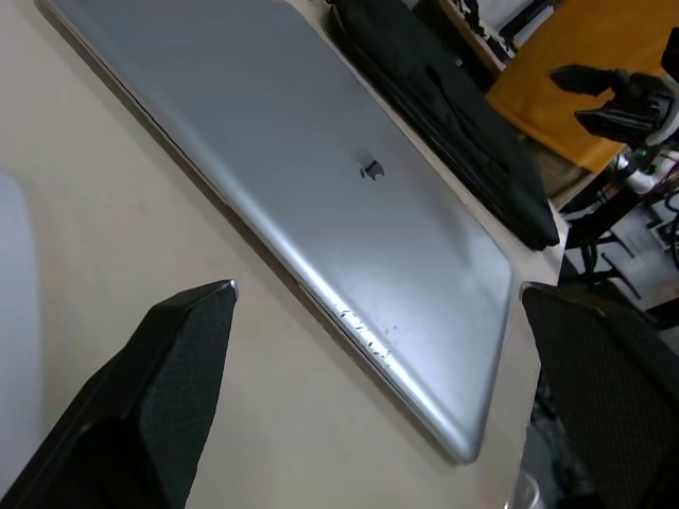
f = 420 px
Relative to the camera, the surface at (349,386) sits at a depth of 189 millimeters.
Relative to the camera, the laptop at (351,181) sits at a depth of 274 millimeters.
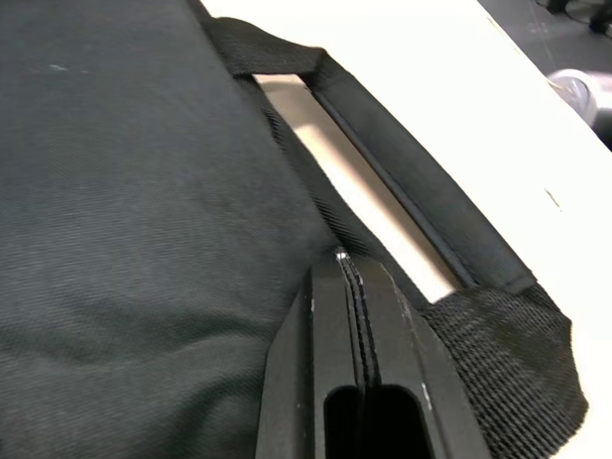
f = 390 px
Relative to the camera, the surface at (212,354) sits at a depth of 80 millimeters.
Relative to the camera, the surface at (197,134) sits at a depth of 112 millimeters.
